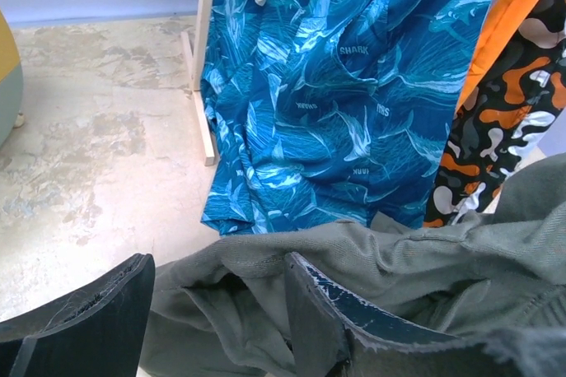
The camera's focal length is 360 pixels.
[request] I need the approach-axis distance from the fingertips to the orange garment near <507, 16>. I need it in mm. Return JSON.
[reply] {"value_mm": 239}
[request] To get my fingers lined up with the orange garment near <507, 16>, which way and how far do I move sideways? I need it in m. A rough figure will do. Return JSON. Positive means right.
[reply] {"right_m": 0.24}
